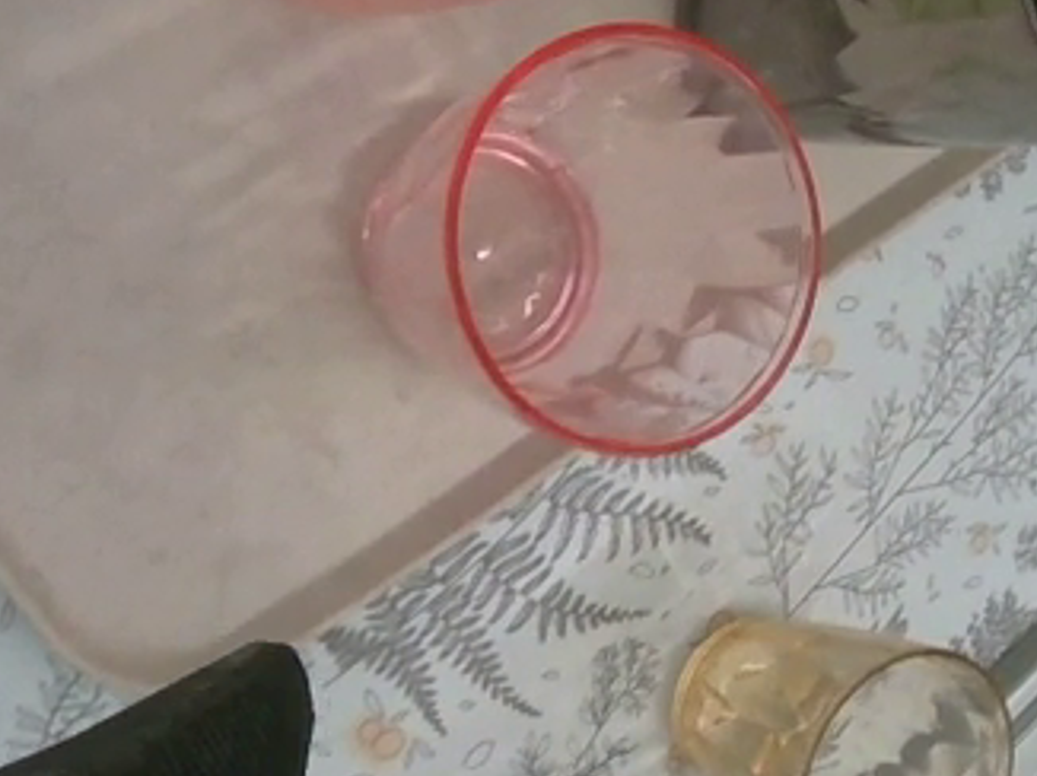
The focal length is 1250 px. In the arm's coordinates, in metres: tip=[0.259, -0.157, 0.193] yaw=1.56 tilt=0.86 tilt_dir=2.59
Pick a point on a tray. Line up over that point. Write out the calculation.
Tray: pixel (33, 163)
Going straight down, the gripper lands at: (310, 489)
Error right in the picture ≈ -0.056 m
Error up in the picture ≈ 0.076 m
Picture right, in the arm's axes = (cos(yaw), sin(yaw)) = (cos(1.56), sin(1.56)) = (0.011, 1.000)
Picture up, in the arm's axes = (-sin(yaw), cos(yaw)) = (-1.000, 0.011)
Move = error right × picture right + error up × picture up = -0.056 × (0.011, 1.000) + 0.076 × (-1.000, 0.011) = (-0.077, -0.055) m
New position = tip + move = (0.259, -0.157) + (-0.077, -0.055) = (0.182, -0.212) m
Length of the move = √((-0.077)² + (-0.055)²) = 0.095 m
Lined up before moving (within 0.02 m)? 0.095 ≥ 0.02, so no
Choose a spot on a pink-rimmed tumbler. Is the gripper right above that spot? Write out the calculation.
Pink-rimmed tumbler: pixel (593, 243)
Going straight down, the gripper lands at: (310, 489)
Error right in the picture ≈ 0.078 m
Error up in the picture ≈ 0.062 m
Picture right, in the arm's axes = (cos(yaw), sin(yaw)) = (cos(1.56), sin(1.56)) = (0.011, 1.000)
Picture up, in the arm's axes = (-sin(yaw), cos(yaw)) = (-1.000, 0.011)
Move = error right × picture right + error up × picture up = 0.078 × (0.011, 1.000) + 0.062 × (-1.000, 0.011) = (-0.061, 0.079) m
New position = tip + move = (0.259, -0.157) + (-0.061, 0.079) = (0.198, -0.078) m
Length of the move = √((-0.061)² + 0.079²) = 0.100 m
Lined up (within 0.02 m)? 0.100 ≥ 0.02, so no
